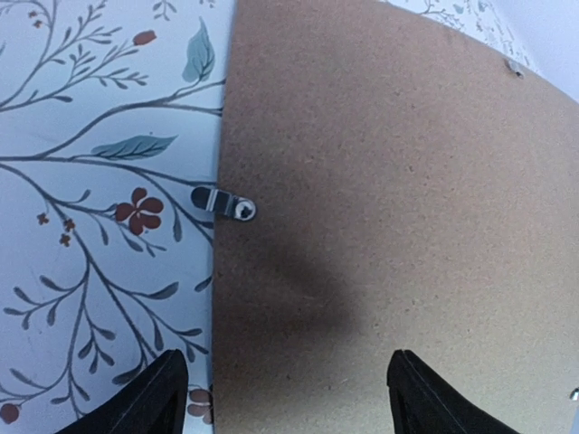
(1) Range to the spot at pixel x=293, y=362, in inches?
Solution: 4.4in.
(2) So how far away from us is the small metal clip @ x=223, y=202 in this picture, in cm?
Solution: 10.5cm.
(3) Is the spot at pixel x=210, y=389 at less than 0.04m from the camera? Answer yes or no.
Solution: No.
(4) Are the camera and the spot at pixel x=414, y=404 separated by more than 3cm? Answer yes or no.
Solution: Yes.
